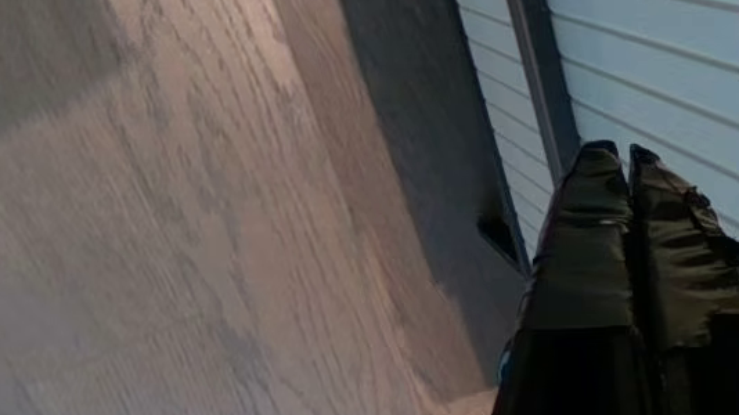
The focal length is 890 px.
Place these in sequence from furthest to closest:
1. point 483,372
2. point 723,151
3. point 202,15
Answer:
point 483,372
point 202,15
point 723,151

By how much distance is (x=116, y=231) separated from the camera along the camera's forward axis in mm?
667

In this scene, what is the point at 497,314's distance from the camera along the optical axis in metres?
0.766

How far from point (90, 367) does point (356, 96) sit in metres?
0.274

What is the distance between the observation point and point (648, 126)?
1.167 feet

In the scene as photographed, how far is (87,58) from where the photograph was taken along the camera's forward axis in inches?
24.74

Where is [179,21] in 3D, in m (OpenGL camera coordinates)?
(-0.122, 0.124, -0.634)

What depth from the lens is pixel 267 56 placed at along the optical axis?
2.150 feet

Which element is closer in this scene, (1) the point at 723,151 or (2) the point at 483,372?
(1) the point at 723,151

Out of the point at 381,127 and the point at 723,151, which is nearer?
the point at 723,151

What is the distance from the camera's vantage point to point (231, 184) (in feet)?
2.218

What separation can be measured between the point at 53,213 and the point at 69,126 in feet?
0.201

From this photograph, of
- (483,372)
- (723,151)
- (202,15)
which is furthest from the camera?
(483,372)

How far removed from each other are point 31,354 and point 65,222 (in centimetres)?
10.0

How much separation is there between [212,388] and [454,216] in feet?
0.754

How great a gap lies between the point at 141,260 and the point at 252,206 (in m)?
0.085

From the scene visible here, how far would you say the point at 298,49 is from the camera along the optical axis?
65.9 cm

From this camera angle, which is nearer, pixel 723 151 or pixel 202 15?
pixel 723 151

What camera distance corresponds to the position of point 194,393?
28.29 inches

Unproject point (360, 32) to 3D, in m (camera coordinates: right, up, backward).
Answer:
(-0.003, 0.127, -0.665)

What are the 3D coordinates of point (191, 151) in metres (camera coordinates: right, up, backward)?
(-0.120, 0.039, -0.663)

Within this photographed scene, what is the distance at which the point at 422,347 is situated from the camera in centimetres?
75.9
